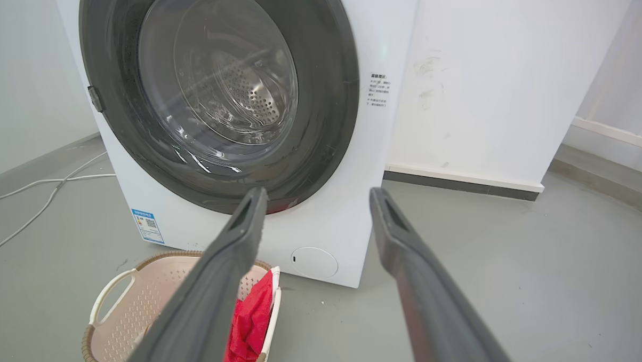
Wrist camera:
Which is closer to the camera if you compare the spot at [507, 210] and the spot at [273, 126]? -> The spot at [273, 126].
Determine whether the spot at [163, 80] is positioned at a distance of less than 200 mm from the camera. -> No.
Between the spot at [256, 166] and the spot at [584, 345], which is at greater depth? -> The spot at [584, 345].
Estimate how far from the lens the spot at [85, 119] is. Use millimeters. No need to be exact. -> 1176 mm.
Measure the spot at [507, 210] to the spot at [256, 166], straight line. Use millimeters. No need to be exact. -> 981 mm.
Find the distance between the spot at [287, 306] and the camera. Use millimeters. No need to be exact. -> 634 mm.
